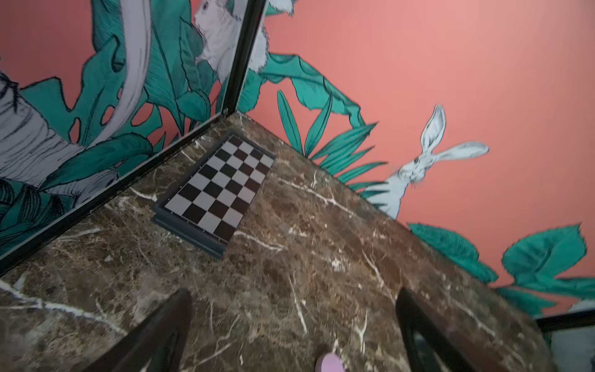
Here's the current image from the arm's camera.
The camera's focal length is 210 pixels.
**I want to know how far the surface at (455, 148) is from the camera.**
512 mm

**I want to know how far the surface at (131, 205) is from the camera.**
336 mm

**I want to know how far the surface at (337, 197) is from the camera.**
581 mm

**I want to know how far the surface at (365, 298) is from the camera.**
430 mm

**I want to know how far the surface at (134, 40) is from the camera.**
276 mm

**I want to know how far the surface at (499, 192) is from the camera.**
533 mm

